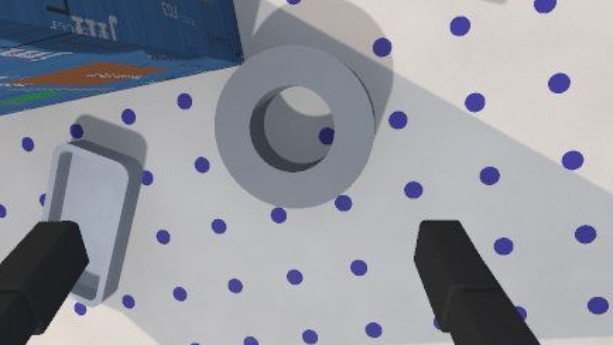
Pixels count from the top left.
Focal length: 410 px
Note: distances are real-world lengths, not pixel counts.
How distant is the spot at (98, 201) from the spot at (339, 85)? 5.0 inches
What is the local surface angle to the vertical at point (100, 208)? 90 degrees
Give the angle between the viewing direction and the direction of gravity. 16 degrees
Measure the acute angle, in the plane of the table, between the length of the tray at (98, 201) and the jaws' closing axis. 73 degrees
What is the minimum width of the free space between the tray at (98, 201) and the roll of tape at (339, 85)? 1.8 inches
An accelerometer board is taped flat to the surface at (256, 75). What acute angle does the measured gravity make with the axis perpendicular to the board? 0 degrees
